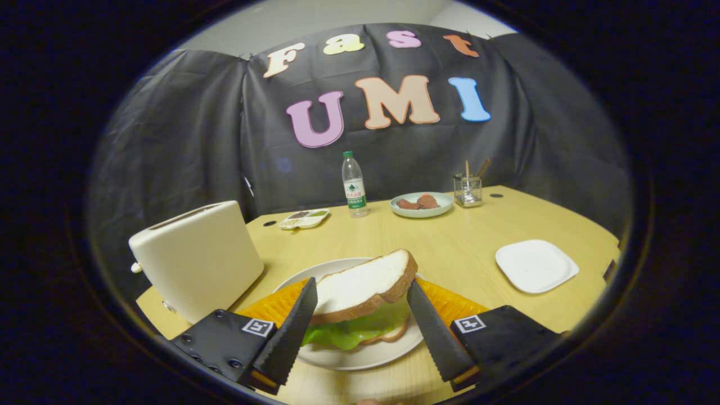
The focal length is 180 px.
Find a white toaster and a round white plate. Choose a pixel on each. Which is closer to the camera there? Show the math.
White toaster: at (214, 266), depth: about 18.7 cm
Round white plate: at (443, 198), depth: about 61.1 cm
Depths: 18.7 < 61.1
Answer: white toaster
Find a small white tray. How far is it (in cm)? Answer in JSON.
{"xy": [308, 221], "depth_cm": 58.8}
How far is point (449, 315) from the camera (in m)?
0.079
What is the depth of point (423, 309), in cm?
9.6
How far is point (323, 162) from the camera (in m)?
0.882
